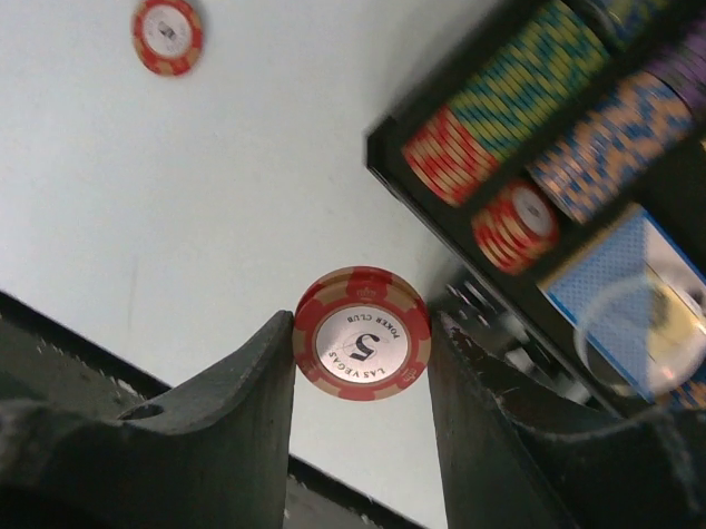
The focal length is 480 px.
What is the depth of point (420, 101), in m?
0.234
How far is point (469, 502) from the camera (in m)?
0.092
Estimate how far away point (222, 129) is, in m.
0.290
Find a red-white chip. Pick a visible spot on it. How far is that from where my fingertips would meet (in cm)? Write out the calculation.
Where the fingertips would meet: pixel (363, 319), depth ≈ 14.9 cm
Red-white chip: pixel (165, 22), depth ≈ 27.3 cm
Forward = object depth − fingertip depth = 27.3 − 14.9 = 12.4 cm
Right of the fingertips ≈ -11.4 cm
Down from the fingertips ≈ -15.6 cm
Distance = √(forward² + right² + down²) = √(12.4² + (-11.4)² + (-15.6)²) = 23.0 cm
